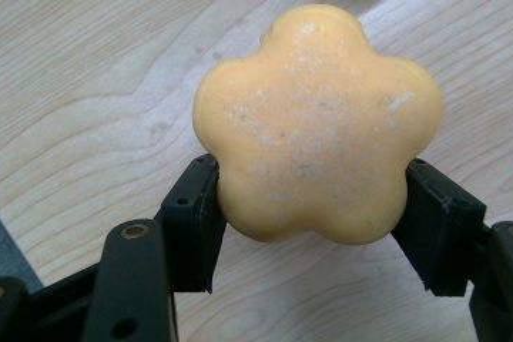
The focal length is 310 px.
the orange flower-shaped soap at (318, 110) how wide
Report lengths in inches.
2.1 in
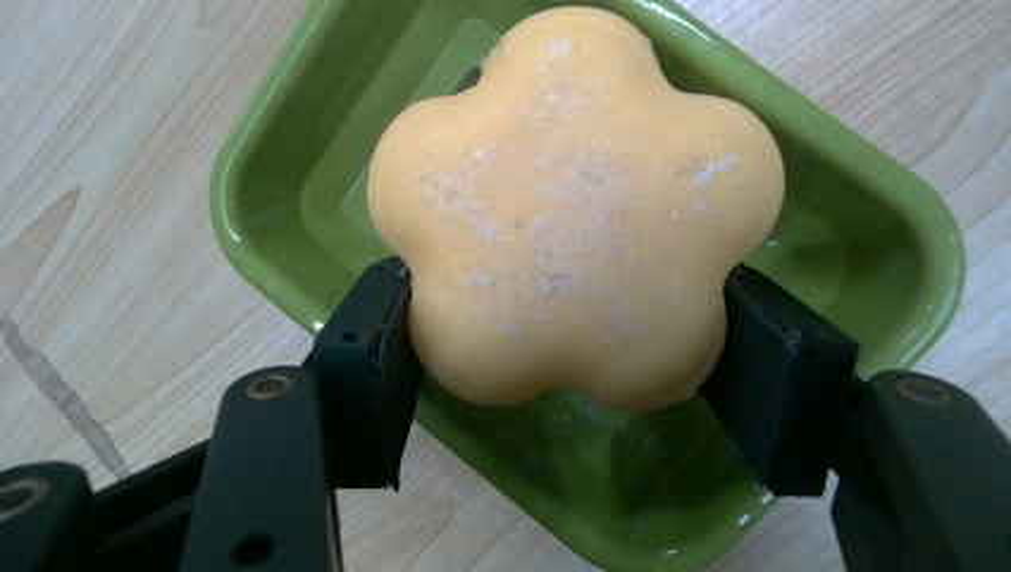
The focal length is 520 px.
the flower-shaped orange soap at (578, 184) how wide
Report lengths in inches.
2.2 in
